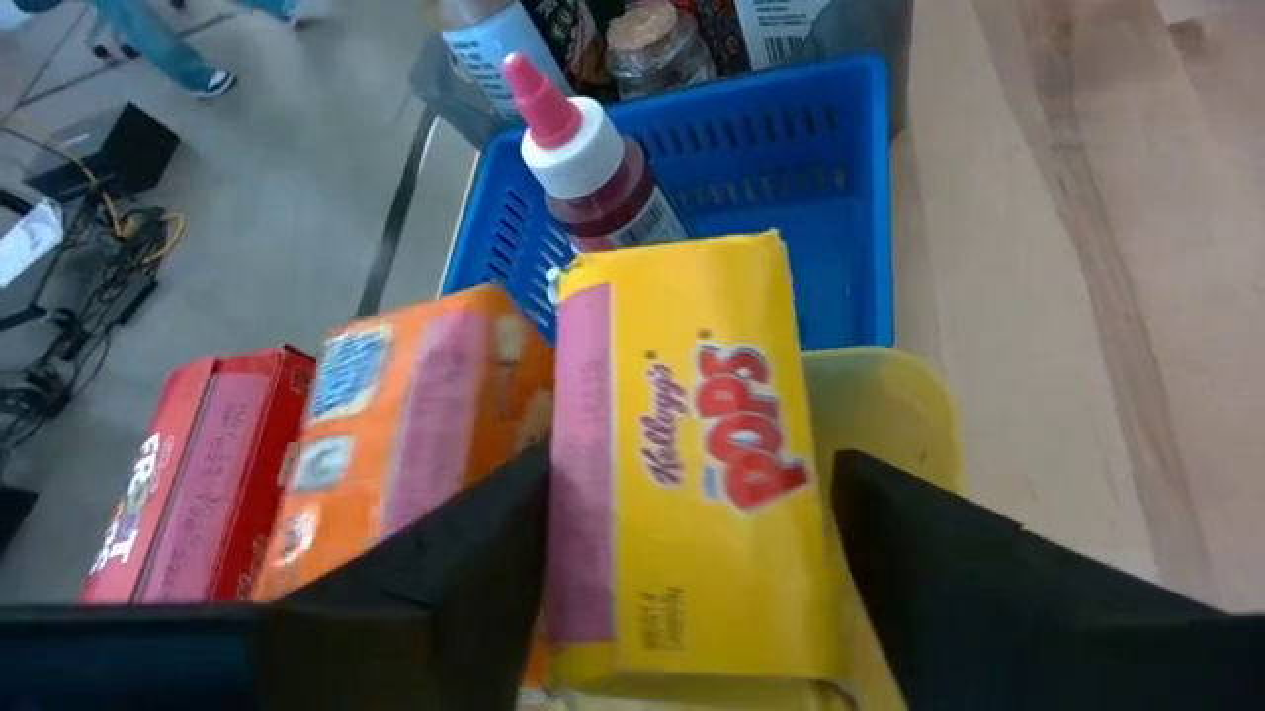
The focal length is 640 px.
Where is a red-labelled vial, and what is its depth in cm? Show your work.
Location: (607, 206)
Endpoints: (538, 177), (617, 135)
Size in pixels = sqrt((617 - 538)**2 + (177 - 135)**2) = 89 px
Physical size ~ 2.5 cm
Depth = focal length * physical size / size in pixels = 640 * 2.5 / 89 = 18.0 cm
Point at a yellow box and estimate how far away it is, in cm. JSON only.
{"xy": [692, 591], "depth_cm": 8.1}
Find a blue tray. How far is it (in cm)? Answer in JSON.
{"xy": [765, 141], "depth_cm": 23.5}
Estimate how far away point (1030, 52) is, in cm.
24.8
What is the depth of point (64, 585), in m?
1.680
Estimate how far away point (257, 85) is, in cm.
261.1
